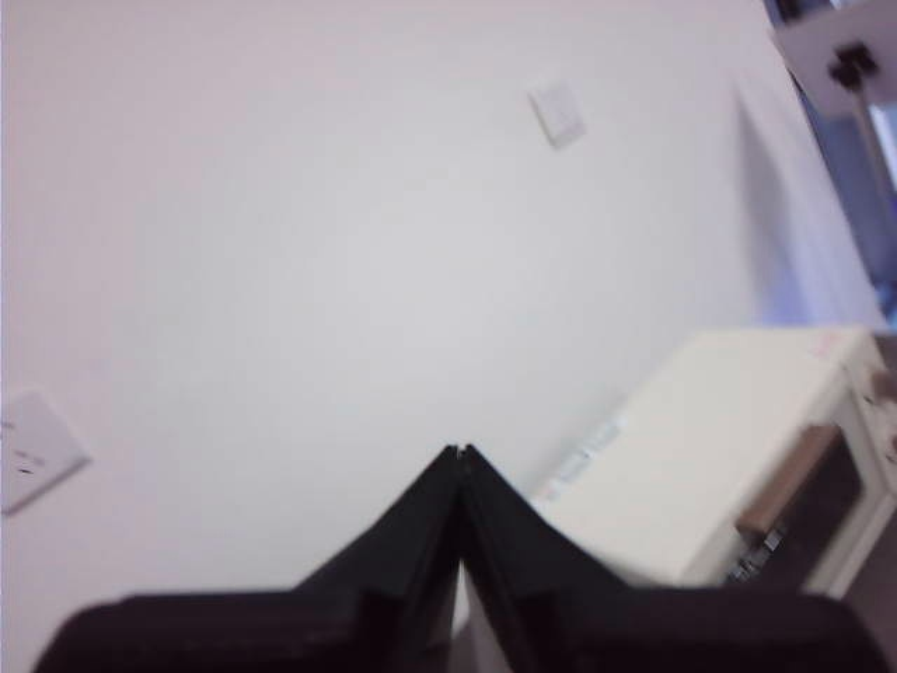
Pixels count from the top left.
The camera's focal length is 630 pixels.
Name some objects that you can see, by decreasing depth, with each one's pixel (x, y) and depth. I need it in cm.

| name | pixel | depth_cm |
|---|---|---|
| white light switch | [555, 105] | 102.8 |
| white wall socket | [38, 450] | 60.6 |

